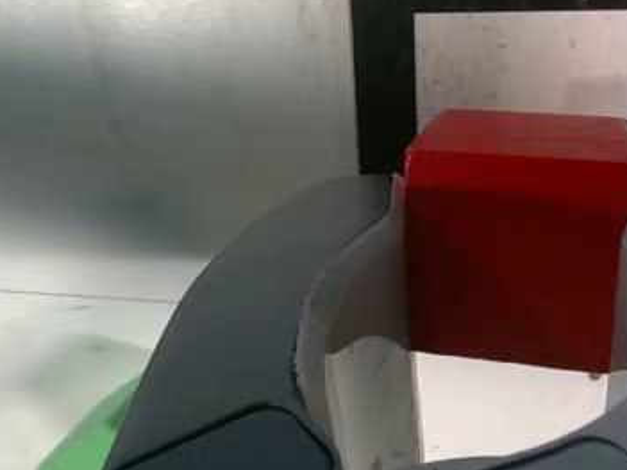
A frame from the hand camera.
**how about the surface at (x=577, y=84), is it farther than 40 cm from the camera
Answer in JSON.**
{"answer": false}

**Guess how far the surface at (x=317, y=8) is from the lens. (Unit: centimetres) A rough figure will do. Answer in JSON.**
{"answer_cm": 19}

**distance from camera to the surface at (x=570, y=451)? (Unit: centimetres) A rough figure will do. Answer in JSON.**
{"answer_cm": 6}

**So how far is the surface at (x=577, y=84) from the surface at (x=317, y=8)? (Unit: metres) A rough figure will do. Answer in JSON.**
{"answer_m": 0.07}

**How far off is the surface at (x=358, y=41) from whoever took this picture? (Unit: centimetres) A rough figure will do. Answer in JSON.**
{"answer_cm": 19}

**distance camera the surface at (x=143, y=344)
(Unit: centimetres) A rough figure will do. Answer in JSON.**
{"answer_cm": 26}

